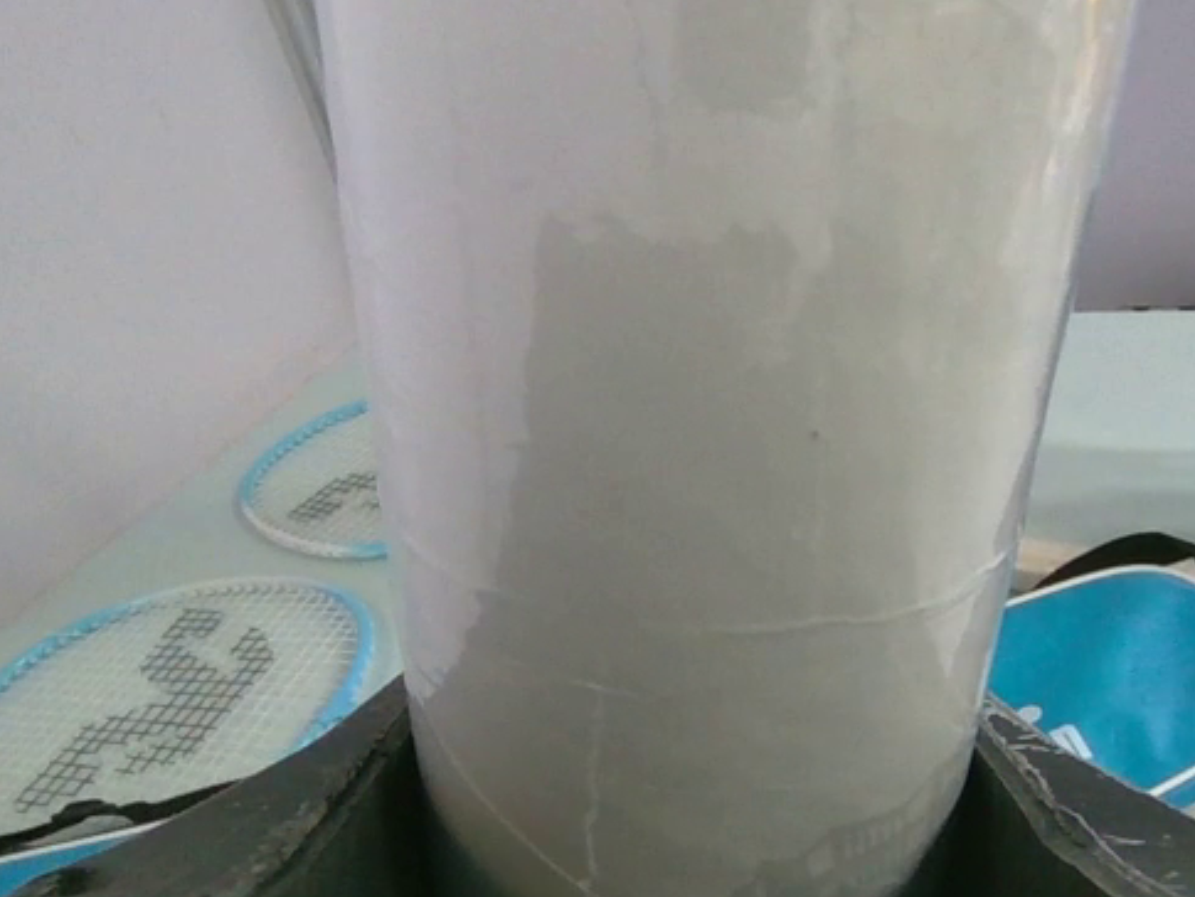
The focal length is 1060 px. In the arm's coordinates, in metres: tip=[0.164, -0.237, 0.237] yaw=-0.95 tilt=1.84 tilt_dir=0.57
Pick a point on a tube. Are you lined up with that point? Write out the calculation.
Tube: pixel (718, 173)
Spot straight below the gripper: below the picture
Gap right in the picture: about 0.018 m
Gap up in the picture: about -0.045 m, ignoring height (the point only appears above the landing spot because of the viewpoint)
Picture right, in the arm's axes = (cos(yaw), sin(yaw)) = (cos(-0.95), sin(-0.95)) = (0.582, -0.813)
Picture up, in the arm's axes = (-sin(yaw), cos(yaw)) = (0.813, 0.582)
Move = gap right * picture right + gap up * picture up = 0.018 * (0.582, -0.813) + (-0.045) * (0.813, 0.582) = (-0.026, -0.041) m
Goal = tip + move = (0.164, -0.237) + (-0.026, -0.041) = (0.138, -0.278) m
Distance to move = sqrt((-0.026)^2 + (-0.041)^2) = 0.049 m
Lined up (within 0.02 m)? 0.049 >= 0.02, so no
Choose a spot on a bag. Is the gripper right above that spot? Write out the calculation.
Bag: pixel (1139, 666)
Spot straight below the gripper: below the picture
Gap right in the picture: about 0.127 m
Gap up in the picture: about 0.186 m
Picture right, in the arm's axes = (cos(yaw), sin(yaw)) = (cos(-0.95), sin(-0.95)) = (0.582, -0.813)
Picture up, in the arm's axes = (-sin(yaw), cos(yaw)) = (0.813, 0.582)
Move = gap right * picture right + gap up * picture up = 0.127 * (0.582, -0.813) + 0.186 * (0.813, 0.582) = (0.225, 0.005) m
Goal = tip + move = (0.164, -0.237) + (0.225, 0.005) = (0.389, -0.232) m
Distance to move = sqrt(0.225^2 + 0.005^2) = 0.225 m
Lined up (within 0.02 m)? 0.225 >= 0.02, so no
